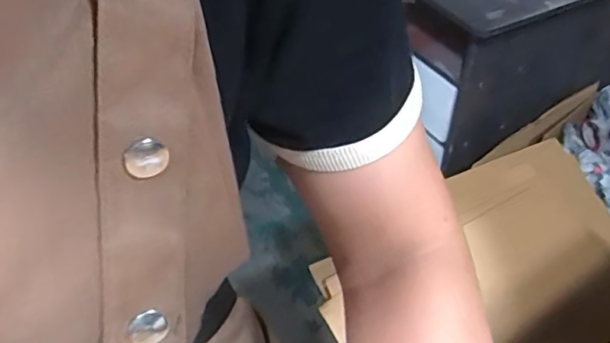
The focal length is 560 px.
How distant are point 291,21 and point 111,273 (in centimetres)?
11.2

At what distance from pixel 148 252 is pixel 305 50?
0.096 metres

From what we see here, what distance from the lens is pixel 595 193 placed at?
107.9 cm

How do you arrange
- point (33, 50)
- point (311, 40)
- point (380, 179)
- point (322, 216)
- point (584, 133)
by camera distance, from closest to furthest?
point (33, 50), point (311, 40), point (380, 179), point (322, 216), point (584, 133)

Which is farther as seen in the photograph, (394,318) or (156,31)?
(394,318)

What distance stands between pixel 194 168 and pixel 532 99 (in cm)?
104.4

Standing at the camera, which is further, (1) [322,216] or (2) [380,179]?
(1) [322,216]

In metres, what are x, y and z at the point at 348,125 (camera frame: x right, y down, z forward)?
(0.020, -0.021, 0.252)

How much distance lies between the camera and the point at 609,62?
1.295 metres

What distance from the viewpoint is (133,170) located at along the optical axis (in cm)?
19.5

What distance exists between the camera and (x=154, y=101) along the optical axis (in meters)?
0.191

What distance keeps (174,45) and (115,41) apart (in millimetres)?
18

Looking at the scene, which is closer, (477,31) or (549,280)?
(477,31)

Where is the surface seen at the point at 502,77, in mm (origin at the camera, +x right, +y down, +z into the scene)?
(373, -177, 1021)

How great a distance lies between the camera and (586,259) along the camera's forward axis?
37.57 inches

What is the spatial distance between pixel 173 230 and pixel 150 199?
16mm

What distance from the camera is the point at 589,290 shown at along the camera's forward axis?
91.6cm

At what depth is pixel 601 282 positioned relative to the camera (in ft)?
2.964

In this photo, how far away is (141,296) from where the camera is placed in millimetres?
216

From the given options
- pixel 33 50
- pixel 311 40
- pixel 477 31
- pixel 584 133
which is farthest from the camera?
pixel 584 133

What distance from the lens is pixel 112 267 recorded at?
205 millimetres

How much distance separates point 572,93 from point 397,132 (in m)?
1.182

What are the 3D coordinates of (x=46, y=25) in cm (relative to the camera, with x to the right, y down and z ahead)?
(-7.8, -4.5, 17.7)
